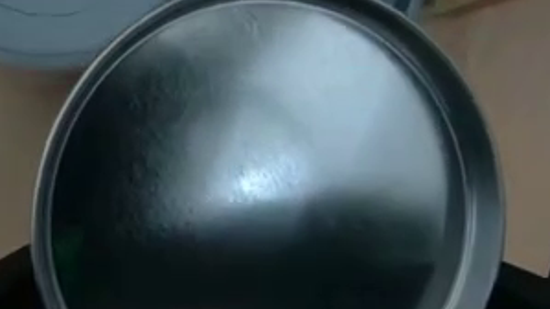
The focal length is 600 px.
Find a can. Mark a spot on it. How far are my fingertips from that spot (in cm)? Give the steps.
Where the fingertips would meet: pixel (258, 275), depth ≈ 11.0 cm
Can: pixel (271, 210), depth ≈ 8.4 cm
Forward = object depth - fingertip depth = 8.4 - 11.0 = -2.6 cm
Right of the fingertips ≈ 0.0 cm
Down from the fingertips ≈ -1.4 cm
Distance = √(forward² + right² + down²) = √((-2.6)² + 0.0² + (-1.4)²) = 3.0 cm
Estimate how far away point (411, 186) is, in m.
0.09
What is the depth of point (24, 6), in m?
0.11
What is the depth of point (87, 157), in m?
0.08
